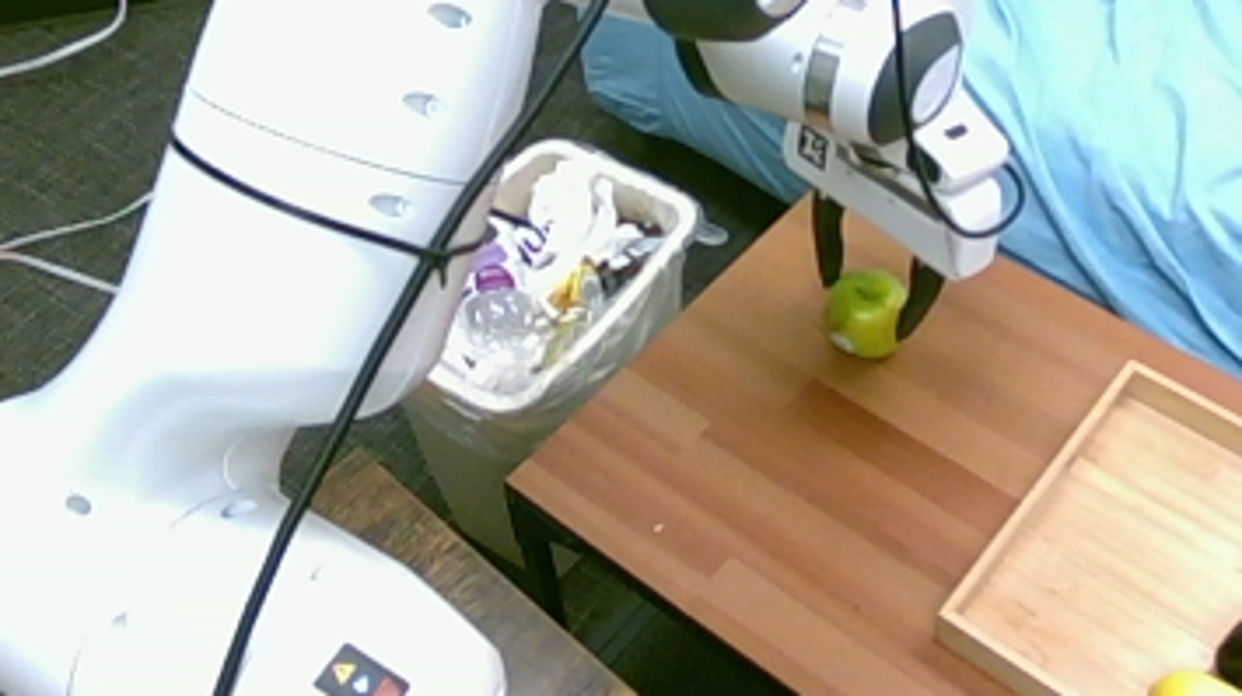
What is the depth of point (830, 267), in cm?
114.5
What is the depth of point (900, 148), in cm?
98.3
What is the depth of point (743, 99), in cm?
92.6
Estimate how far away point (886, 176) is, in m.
1.038
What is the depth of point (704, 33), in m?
0.521
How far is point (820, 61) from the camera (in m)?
0.875
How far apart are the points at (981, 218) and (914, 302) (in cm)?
11.0
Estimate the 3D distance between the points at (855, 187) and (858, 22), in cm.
22.0
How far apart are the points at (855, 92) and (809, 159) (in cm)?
23.4
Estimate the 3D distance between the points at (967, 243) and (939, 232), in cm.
2.7
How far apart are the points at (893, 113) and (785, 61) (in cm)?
7.8
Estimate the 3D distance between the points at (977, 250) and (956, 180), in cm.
6.6
